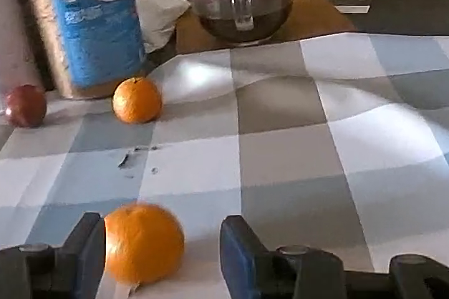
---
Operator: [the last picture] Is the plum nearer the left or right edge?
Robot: Left.
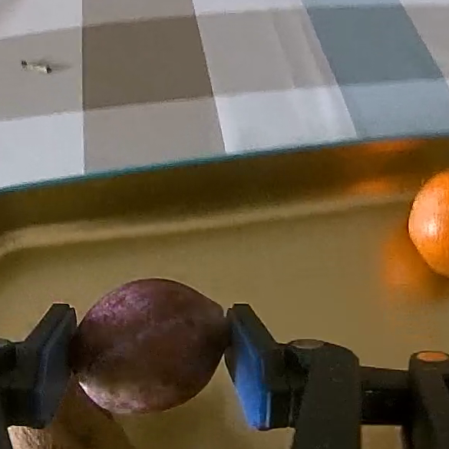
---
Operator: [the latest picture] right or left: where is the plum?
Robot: Left.
